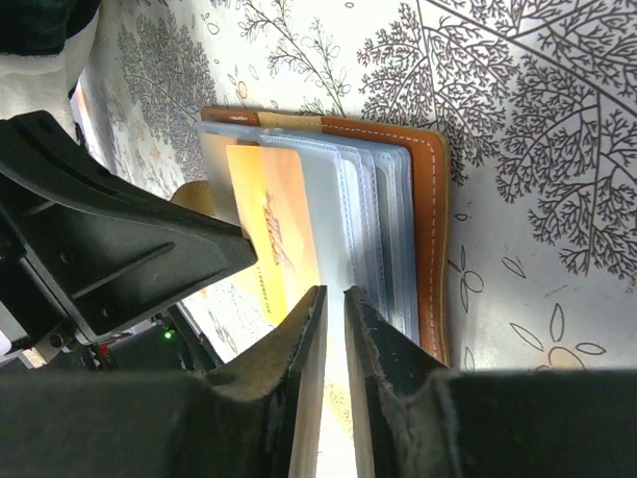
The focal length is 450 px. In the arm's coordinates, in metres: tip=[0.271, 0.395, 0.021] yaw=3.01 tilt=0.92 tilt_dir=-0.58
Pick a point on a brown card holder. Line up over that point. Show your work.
Brown card holder: pixel (425, 144)
Where the gripper would land: (383, 270)
Offset right in the picture ≈ 0.017 m
Offset up in the picture ≈ 0.052 m
Picture right, in the arm's axes = (cos(yaw), sin(yaw)) = (cos(3.01), sin(3.01)) = (-0.991, 0.131)
Picture up, in the arm's axes = (-sin(yaw), cos(yaw)) = (-0.131, -0.991)
Move = offset right × picture right + offset up × picture up = 0.017 × (-0.991, 0.131) + 0.052 × (-0.131, -0.991) = (-0.024, -0.049) m
Goal = tip + move = (0.271, 0.395) + (-0.024, -0.049) = (0.247, 0.346) m
Distance to move = √((-0.024)² + (-0.049)²) = 0.055 m
Lined up to begin with (within 0.02 m)? 0.055 ≥ 0.02, so no
